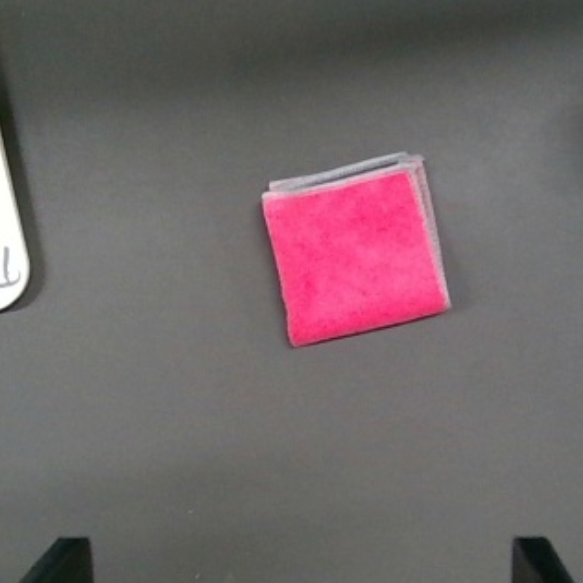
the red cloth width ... 0.12 metres
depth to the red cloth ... 0.52 metres
